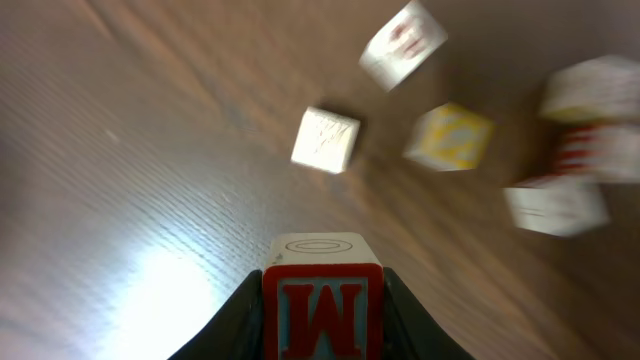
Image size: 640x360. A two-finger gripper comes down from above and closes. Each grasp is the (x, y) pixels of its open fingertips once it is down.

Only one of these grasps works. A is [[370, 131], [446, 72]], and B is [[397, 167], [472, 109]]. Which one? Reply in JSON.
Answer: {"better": "B", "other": "slips"}

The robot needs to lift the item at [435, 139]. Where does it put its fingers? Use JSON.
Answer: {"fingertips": [[392, 127], [483, 157]]}

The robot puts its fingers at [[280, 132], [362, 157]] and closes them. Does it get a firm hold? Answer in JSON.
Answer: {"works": true}

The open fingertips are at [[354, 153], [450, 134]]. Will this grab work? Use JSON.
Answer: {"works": false, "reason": "finger_hits_object"}

